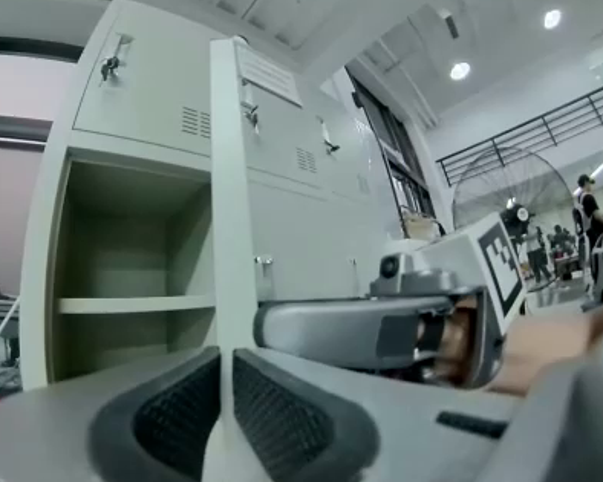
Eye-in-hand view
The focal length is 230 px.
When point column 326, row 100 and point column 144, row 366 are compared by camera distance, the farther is point column 326, row 100.
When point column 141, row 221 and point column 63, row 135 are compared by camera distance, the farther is point column 141, row 221.
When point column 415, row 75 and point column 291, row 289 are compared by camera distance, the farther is point column 415, row 75.
